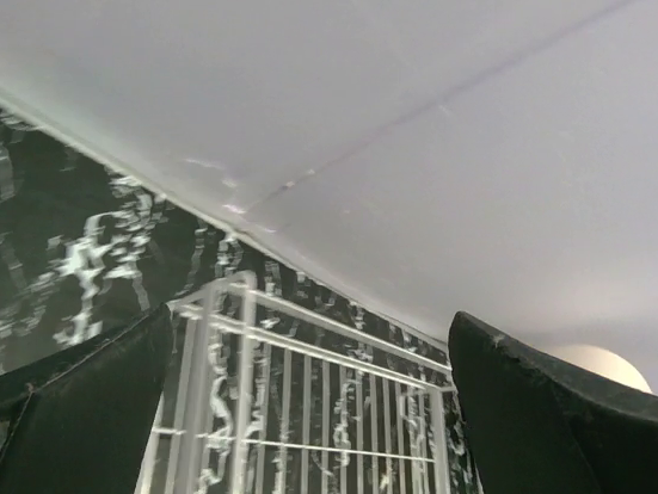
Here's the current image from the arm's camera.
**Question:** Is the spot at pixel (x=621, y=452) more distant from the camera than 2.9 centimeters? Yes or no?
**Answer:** yes

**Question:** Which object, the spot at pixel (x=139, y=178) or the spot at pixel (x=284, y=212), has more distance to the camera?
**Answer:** the spot at pixel (x=284, y=212)

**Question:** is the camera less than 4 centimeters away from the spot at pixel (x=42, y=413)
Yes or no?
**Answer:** no

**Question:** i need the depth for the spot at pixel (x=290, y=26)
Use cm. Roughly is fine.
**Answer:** ~32 centimeters

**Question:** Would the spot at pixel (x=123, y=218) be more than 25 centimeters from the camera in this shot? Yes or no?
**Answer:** yes

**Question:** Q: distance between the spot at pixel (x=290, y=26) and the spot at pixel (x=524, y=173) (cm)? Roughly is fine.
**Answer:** ~26 centimeters

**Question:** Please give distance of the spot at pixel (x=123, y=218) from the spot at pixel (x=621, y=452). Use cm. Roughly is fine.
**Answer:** ~39 centimeters

